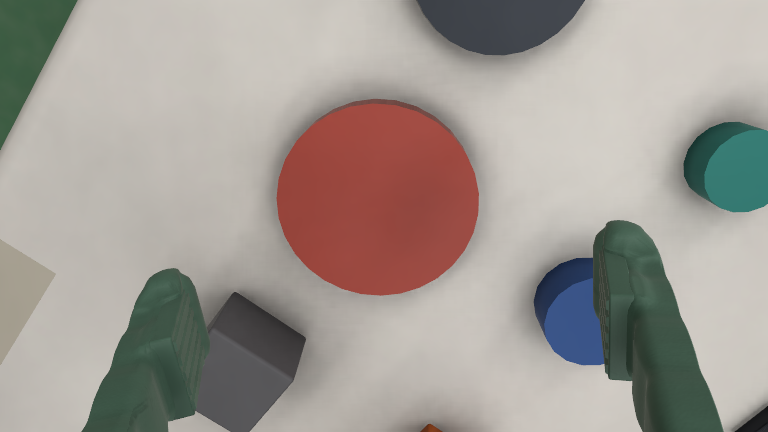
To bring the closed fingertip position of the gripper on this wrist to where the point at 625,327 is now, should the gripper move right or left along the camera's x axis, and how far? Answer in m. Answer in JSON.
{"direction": "right", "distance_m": 0.057}

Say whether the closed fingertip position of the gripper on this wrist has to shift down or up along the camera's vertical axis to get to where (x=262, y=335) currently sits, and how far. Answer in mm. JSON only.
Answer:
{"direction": "down", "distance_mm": 40}

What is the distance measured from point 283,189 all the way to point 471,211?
93 millimetres

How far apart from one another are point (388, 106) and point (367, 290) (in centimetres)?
9.6

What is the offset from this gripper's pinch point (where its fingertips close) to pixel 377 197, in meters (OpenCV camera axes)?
(-0.006, -0.033, 0.089)

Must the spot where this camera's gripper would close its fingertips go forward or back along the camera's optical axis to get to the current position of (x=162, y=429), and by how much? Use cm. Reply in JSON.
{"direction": "back", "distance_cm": 4.4}

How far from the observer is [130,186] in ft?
0.93

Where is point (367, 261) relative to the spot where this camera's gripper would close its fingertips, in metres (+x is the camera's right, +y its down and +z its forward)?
(-0.011, 0.000, 0.101)

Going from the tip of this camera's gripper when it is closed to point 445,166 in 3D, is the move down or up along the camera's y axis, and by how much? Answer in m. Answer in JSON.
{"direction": "up", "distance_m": 0.047}

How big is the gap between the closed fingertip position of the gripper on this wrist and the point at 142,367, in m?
0.08

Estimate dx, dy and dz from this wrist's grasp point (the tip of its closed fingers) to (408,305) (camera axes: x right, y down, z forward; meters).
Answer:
(0.011, 0.027, 0.127)

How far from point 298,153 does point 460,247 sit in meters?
0.09

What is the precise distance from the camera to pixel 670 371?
0.346ft

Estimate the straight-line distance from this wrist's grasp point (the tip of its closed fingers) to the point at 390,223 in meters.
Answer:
0.10

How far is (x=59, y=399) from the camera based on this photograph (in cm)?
33.3

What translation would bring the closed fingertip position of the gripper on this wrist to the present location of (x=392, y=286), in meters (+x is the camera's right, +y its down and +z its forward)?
(0.002, 0.013, 0.105)

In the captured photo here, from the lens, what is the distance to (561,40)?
0.823ft

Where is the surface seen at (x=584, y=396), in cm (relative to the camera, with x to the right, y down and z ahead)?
(11.9, 10.7, 32.0)

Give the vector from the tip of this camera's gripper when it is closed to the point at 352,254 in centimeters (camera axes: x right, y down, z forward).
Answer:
(-1.9, -0.4, 10.0)

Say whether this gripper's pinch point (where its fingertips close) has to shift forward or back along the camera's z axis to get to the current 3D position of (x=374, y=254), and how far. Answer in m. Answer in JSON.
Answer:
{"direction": "forward", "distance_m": 0.099}
